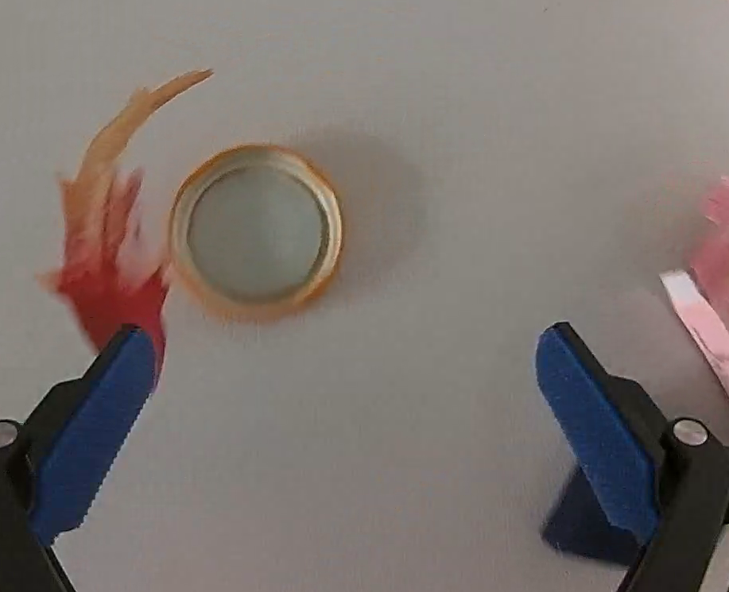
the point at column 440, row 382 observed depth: 16.2 cm.
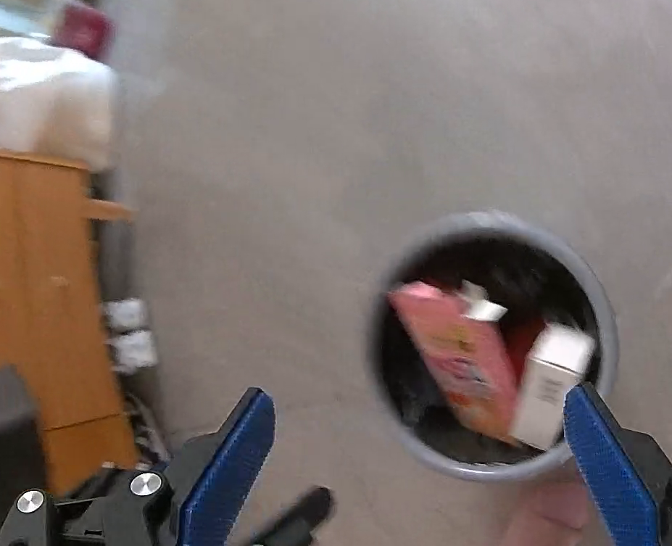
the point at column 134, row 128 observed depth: 108.0 cm.
